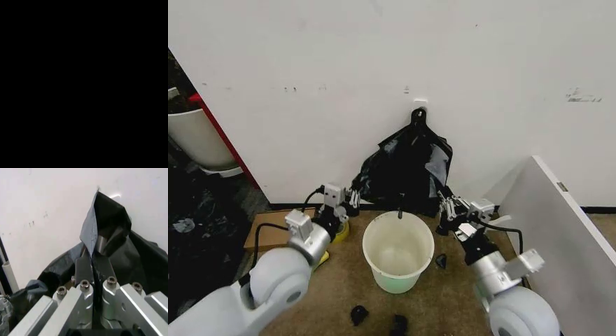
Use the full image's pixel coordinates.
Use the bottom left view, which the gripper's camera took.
Which is closer: the spot at pixel (x=70, y=237), the spot at pixel (x=165, y=289)?

The spot at pixel (x=165, y=289), by the look of it.

Compute the depth of the spot at pixel (x=22, y=245) in camera coordinates. Roughly is fine.

Estimated at 67 cm.

What's the front-to-back distance from the spot at pixel (x=95, y=176) to the spot at pixel (x=46, y=204), relative to the camera? Roughly is fine.

That's about 11 cm.

Estimate depth: the spot at pixel (x=137, y=191). Roughly is fine.

About 38 cm.

Need depth of the spot at pixel (x=15, y=264) from the camera. Roughly is fine.

Depth: 74 cm.

